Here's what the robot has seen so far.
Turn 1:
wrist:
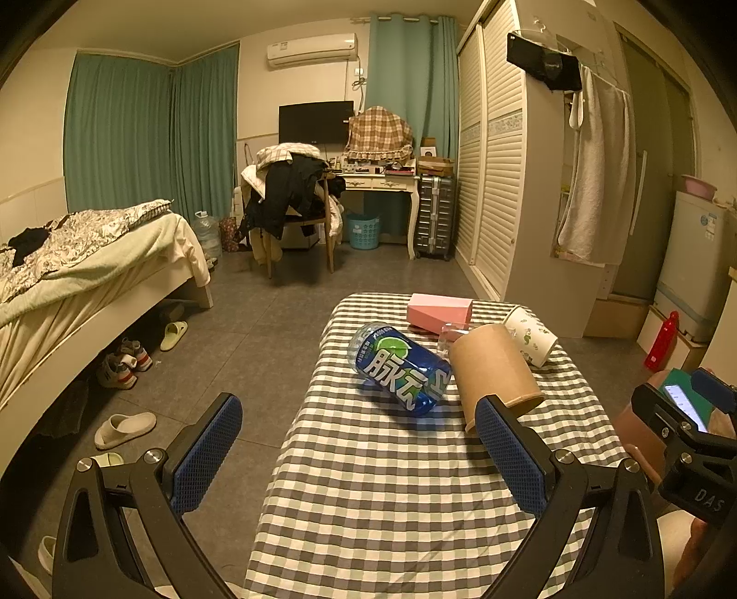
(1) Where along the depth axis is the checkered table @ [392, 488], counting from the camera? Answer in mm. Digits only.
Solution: 217
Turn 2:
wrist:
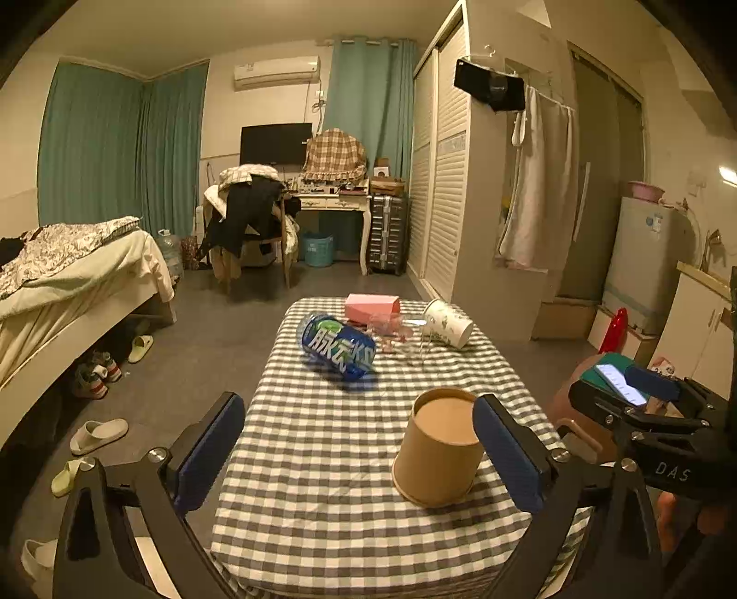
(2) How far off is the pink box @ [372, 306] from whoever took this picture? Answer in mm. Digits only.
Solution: 521
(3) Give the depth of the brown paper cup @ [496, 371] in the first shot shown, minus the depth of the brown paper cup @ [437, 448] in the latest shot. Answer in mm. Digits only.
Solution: 37
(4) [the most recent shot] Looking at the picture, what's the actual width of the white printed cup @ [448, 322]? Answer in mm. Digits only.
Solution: 56
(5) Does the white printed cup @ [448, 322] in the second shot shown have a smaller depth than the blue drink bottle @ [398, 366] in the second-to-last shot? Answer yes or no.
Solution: no
